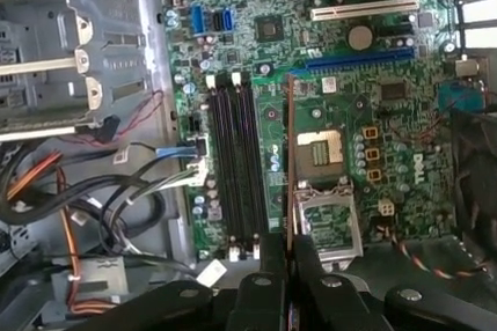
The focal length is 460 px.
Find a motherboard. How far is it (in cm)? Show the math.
Pixel: (344, 46)
Edge pixels: (177, 126), (447, 98)
Size in the image = √((447 − 177)² + (126 − 98)²) = 271 px
Real size ≈ 23.0 cm
Distance from the camera = focal length × real size ÷ size in the image = 460 × 23.0 ÷ 271 = 39.0 cm
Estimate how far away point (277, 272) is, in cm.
12.5
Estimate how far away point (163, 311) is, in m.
0.099
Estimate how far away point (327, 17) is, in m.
0.374
